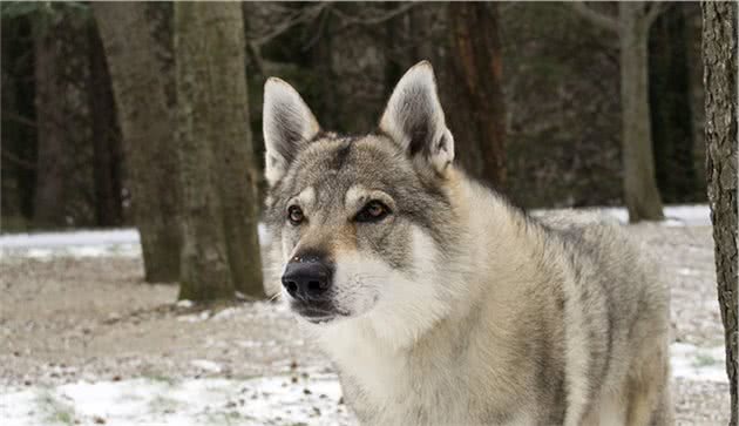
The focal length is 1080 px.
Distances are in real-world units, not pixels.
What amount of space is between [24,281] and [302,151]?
13.3 m

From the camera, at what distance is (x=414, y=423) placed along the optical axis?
14.6ft

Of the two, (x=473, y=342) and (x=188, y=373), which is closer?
(x=473, y=342)

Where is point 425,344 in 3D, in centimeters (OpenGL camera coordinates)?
(23, -54, -446)

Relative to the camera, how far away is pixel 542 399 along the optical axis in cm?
446

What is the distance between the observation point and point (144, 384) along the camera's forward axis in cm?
812

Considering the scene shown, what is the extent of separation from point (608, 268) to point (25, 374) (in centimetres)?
586

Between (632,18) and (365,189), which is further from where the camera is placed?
(632,18)

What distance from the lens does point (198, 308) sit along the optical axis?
12203 millimetres

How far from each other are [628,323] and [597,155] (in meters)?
21.4

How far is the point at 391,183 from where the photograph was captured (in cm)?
462

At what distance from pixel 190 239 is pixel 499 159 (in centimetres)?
455

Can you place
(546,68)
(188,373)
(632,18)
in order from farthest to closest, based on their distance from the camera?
(546,68), (632,18), (188,373)

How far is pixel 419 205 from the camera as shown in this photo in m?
4.59

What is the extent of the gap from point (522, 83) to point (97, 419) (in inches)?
803

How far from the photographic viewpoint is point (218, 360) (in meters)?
9.70

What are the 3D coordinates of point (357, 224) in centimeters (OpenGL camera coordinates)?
(-5, -5, -446)

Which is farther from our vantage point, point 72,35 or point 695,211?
point 72,35

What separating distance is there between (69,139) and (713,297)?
762 inches

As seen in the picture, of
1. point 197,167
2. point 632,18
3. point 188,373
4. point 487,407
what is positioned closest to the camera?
point 487,407

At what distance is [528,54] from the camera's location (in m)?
25.8

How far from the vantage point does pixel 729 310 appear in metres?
4.53

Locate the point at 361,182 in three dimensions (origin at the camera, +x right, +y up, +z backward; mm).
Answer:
(-32, 130, -4594)
